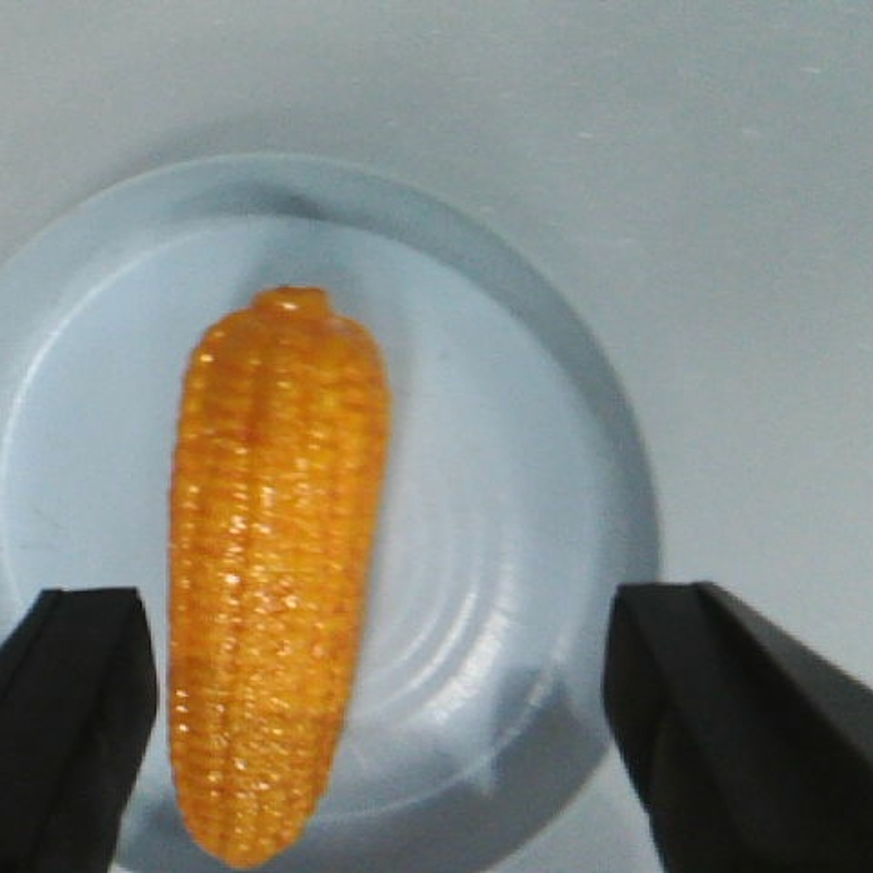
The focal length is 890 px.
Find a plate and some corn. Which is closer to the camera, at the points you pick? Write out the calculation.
Plate: at (528, 457), depth: about 21.0 cm
Corn: at (277, 602), depth: about 18.7 cm
Depths: 18.7 < 21.0
Closer: corn
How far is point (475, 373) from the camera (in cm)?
20.9
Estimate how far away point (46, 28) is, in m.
0.220
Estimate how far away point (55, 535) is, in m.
0.240
